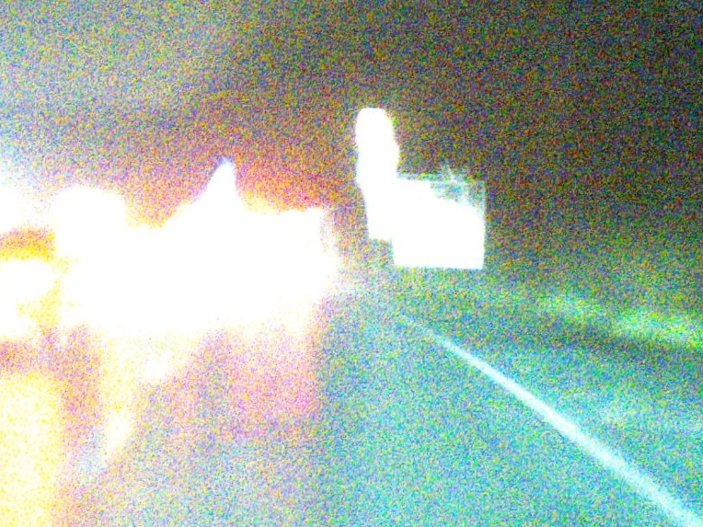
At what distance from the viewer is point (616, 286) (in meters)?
27.2

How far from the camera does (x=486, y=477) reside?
899 cm

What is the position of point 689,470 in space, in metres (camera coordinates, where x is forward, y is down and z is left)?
(9.32, 1.23, -2.12)

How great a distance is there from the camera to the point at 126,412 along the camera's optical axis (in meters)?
11.8

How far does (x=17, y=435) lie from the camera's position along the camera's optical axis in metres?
10.8

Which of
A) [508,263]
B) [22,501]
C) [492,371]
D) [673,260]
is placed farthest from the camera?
[508,263]

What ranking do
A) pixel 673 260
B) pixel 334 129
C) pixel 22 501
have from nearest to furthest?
pixel 22 501, pixel 673 260, pixel 334 129

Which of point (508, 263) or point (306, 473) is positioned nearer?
point (306, 473)

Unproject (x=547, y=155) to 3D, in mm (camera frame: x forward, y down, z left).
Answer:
(50603, -3503, -6697)

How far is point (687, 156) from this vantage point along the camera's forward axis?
2497 centimetres

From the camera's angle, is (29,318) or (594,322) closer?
(29,318)

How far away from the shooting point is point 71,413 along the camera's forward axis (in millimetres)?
11567

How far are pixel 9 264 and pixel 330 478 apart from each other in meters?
7.29

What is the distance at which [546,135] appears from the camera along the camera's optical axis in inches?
1989

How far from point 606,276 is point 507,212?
1086 cm

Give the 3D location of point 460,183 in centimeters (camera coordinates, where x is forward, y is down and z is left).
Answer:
(3819, -198, -280)

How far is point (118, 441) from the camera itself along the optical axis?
1052 centimetres

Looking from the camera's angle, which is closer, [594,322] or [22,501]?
[22,501]

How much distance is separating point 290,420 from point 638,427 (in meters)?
2.65

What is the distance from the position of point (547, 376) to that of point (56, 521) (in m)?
7.72

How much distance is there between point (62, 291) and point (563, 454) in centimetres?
724

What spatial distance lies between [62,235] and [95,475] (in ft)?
182

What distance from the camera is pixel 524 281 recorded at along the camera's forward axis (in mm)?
33055
